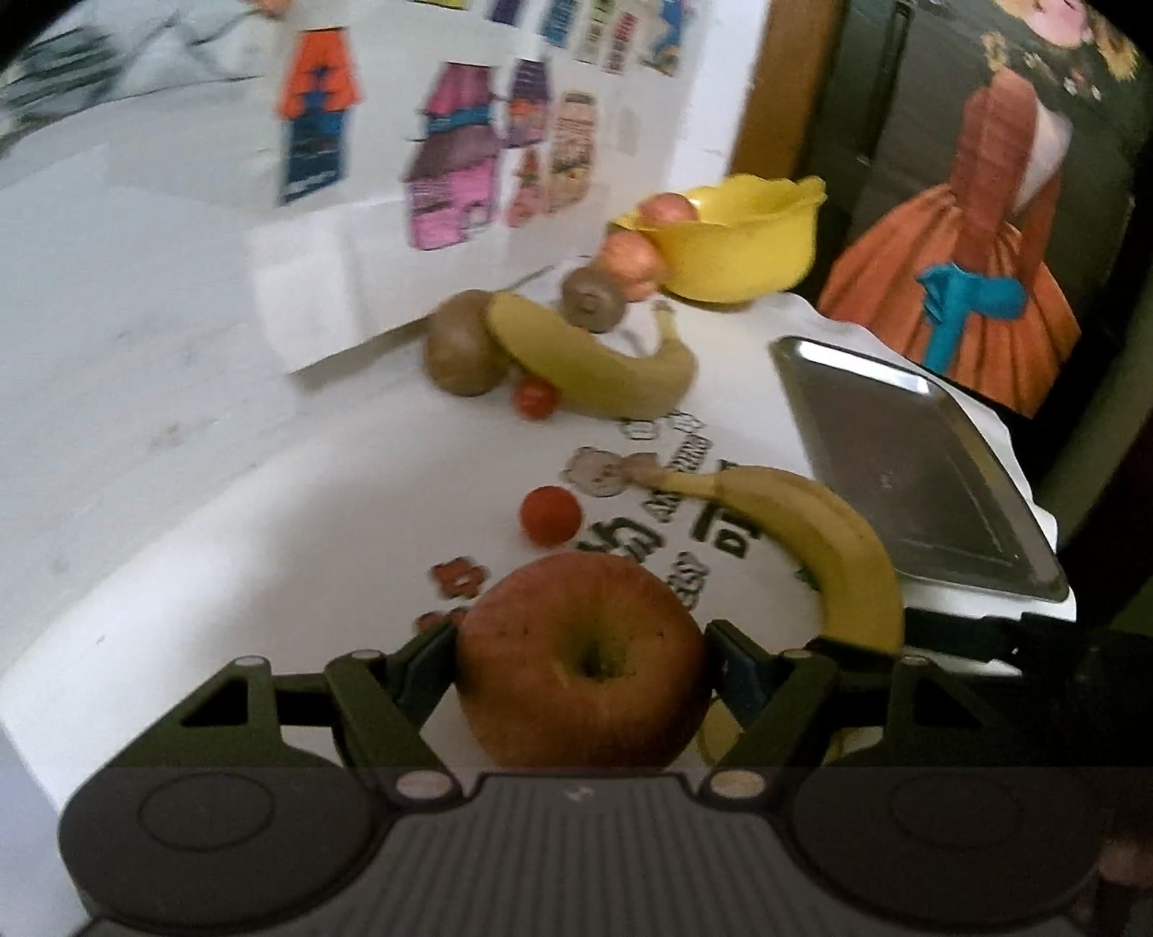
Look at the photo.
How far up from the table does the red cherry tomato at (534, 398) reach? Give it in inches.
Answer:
0.7 inches
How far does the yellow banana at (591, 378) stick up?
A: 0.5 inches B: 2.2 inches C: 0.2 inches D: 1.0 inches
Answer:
B
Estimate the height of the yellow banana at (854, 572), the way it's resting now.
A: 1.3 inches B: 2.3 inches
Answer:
A
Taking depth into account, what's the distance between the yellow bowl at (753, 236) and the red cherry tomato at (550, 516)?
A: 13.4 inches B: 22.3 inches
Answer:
A
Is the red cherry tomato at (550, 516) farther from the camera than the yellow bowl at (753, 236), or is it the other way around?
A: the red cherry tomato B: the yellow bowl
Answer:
B
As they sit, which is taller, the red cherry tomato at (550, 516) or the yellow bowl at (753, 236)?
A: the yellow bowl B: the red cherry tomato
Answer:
A
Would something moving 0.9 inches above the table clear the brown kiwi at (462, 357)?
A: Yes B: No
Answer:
B
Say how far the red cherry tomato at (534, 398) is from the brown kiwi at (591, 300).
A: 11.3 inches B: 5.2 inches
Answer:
B
